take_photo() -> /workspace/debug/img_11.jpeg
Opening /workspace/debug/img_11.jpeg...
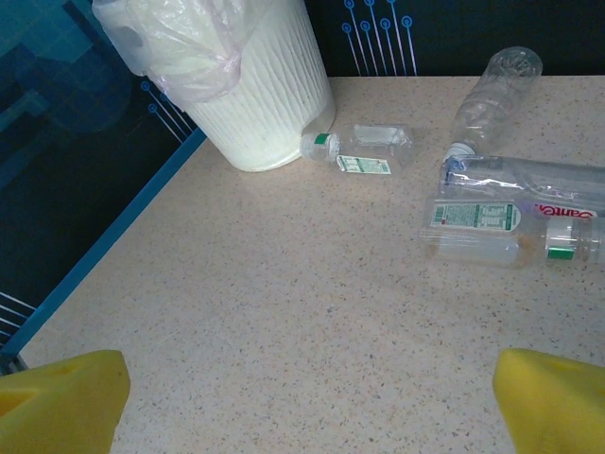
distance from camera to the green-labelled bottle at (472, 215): 351 mm
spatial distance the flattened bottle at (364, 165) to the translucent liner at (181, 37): 270 mm
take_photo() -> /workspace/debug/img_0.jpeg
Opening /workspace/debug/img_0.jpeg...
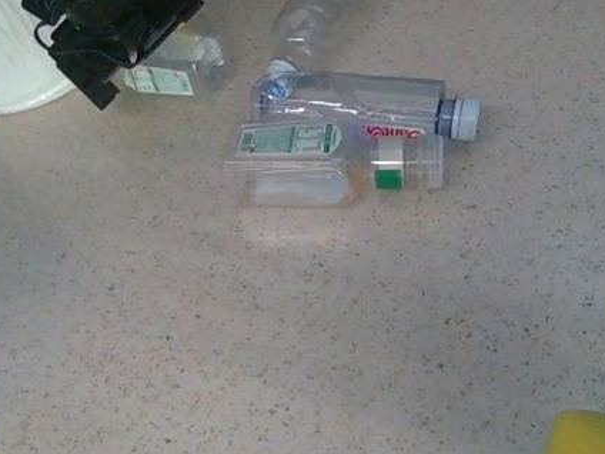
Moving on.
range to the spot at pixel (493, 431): 329 mm
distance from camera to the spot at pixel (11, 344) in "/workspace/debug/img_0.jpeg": 417 mm
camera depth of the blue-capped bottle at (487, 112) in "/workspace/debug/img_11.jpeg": 431 mm
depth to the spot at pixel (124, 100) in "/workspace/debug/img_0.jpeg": 576 mm
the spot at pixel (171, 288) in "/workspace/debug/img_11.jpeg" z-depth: 541 mm
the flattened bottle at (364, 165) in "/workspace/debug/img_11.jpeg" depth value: 492 mm
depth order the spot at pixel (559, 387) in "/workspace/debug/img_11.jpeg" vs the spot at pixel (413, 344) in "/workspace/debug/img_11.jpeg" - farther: The spot at pixel (413, 344) in "/workspace/debug/img_11.jpeg"
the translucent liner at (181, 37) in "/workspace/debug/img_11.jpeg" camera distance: 427 mm
